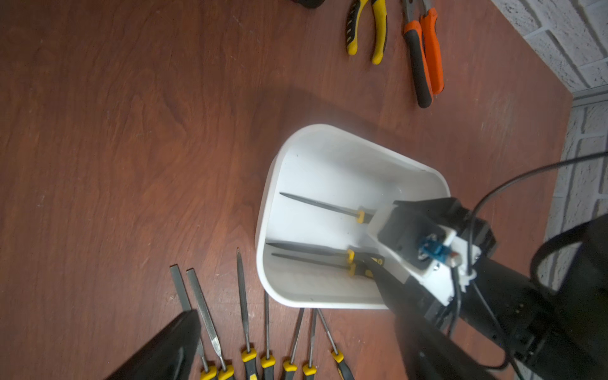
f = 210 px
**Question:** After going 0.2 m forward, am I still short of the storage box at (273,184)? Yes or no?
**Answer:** no

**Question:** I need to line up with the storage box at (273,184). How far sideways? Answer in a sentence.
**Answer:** I need to move sideways to line up with the storage box at (273,184), and the move is 2.2 cm to the left.

